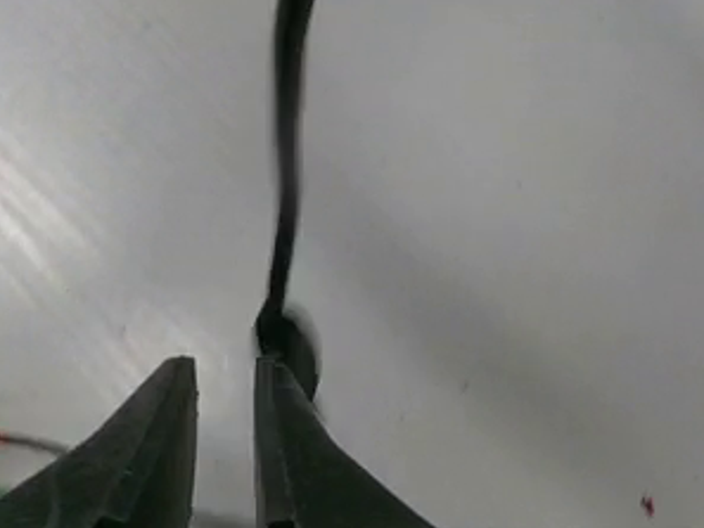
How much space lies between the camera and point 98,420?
11.20 inches

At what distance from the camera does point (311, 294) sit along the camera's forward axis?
11.93 inches

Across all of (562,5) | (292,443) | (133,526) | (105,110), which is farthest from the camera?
(562,5)

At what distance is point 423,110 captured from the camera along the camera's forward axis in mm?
321

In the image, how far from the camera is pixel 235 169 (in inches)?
12.09

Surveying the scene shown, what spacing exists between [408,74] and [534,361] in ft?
0.345

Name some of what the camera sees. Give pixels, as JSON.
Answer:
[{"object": "thin black cable", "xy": [297, 58]}]

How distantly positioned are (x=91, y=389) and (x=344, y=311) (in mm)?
85

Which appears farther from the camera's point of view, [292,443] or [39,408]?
[39,408]

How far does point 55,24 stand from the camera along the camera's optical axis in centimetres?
30.6

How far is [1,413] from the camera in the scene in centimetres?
28.0

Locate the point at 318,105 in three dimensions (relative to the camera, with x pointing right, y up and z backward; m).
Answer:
(-0.012, 0.054, -0.315)

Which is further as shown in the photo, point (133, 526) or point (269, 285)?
point (269, 285)

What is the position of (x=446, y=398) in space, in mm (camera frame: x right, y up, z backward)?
(30, -43, -304)

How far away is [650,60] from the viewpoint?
0.338 meters

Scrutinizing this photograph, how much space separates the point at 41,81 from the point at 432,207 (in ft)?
0.450

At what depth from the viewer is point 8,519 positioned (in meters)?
0.080

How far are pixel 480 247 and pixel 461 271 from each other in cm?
1.0
